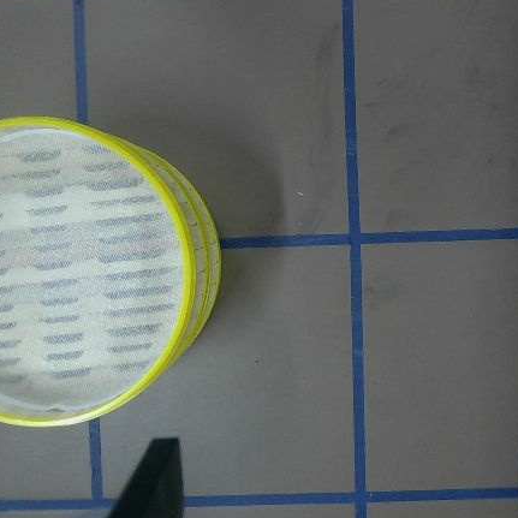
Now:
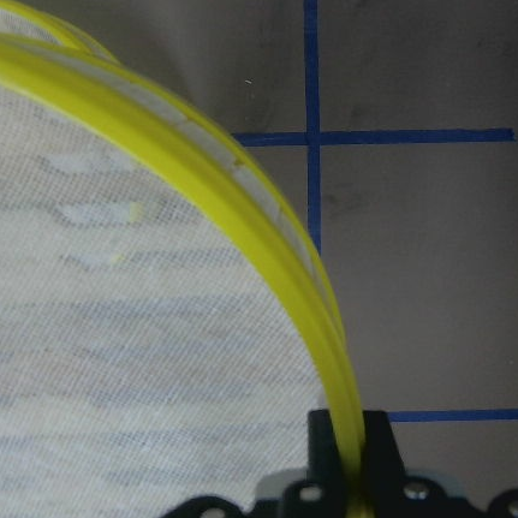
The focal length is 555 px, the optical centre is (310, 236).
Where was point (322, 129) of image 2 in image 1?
[362, 231]
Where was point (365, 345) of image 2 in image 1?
[405, 424]
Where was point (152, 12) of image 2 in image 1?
[223, 140]
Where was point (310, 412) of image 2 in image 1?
moved
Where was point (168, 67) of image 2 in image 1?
[235, 183]
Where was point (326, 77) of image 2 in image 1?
[364, 189]
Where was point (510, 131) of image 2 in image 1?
out of view
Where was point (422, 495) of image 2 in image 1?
on the gripper
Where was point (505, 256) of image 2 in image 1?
out of view
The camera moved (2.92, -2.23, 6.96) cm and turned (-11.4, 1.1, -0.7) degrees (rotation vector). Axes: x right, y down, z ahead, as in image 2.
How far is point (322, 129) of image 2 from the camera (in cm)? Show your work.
Match in image 1: (362, 231)
Lens distortion: small
Corrected for the turn = (362, 231) rotated by (11.4, -1.1, 0.7) degrees = (353, 120)
Disparity in x = 353 - 322 = 31 px
Pixels from centre = 353 - 310 = 43 px
Depth = (focal length * move right - pixels from centre * move ahead) / disparity = (555 * 2.92 - 43 * 6.96) / 31 = (1620.6 - 299.28) / 31 = 1321.32 / 31 = 42.6 cm
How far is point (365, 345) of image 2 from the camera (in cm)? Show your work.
Match in image 1: (405, 424)
Lens distortion: small
Corrected for the turn = (405, 424) rotated by (11.4, -1.1, 0.7) degrees = (388, 308)
Disparity in y = 308 - 345 = -37 px
Pixels from centre = 308 - 236 = 72 px
Depth = (focal length * move down - pixels from centre * move ahead) / disparity = (555 * (-2.23) - 72 * 6.96) / (-37) = (-1237.65 - 501.12) / (-37) = -1738.77 / (-37) = 47.0 cm
